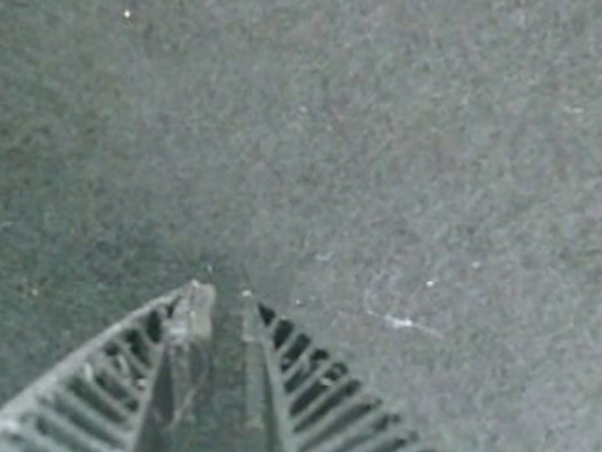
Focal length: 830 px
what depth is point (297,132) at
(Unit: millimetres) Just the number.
143

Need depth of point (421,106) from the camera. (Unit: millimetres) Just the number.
142

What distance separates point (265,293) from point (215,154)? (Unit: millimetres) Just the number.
26

